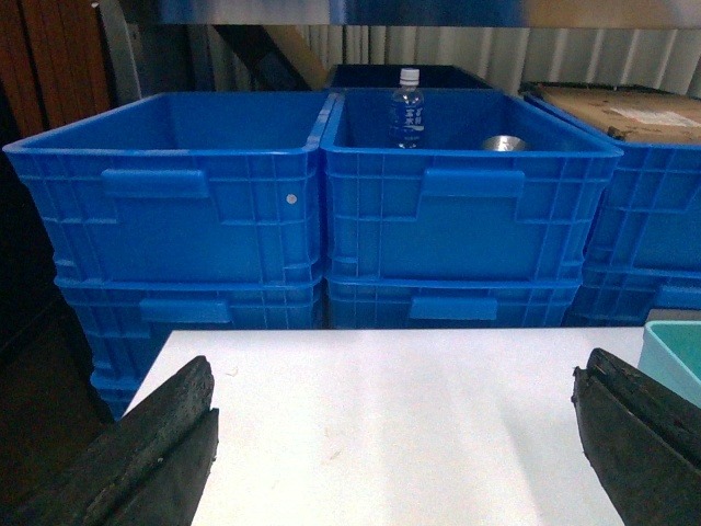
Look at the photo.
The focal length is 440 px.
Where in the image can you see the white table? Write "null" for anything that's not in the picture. x=383, y=407
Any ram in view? nope
